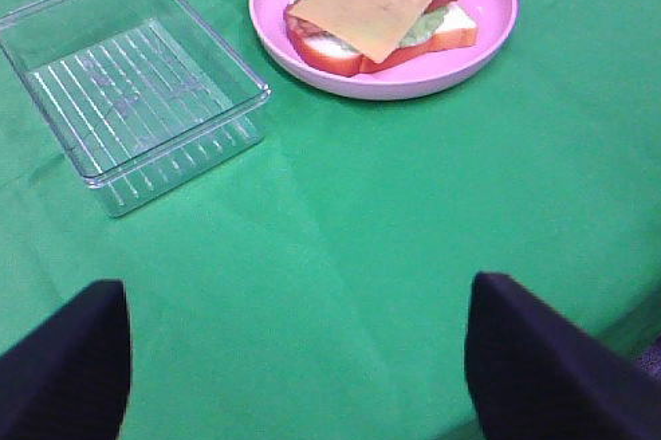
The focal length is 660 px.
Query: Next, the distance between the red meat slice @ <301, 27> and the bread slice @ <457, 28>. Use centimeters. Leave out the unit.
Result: 12.1
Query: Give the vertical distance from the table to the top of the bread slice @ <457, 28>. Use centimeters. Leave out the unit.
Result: 2.4
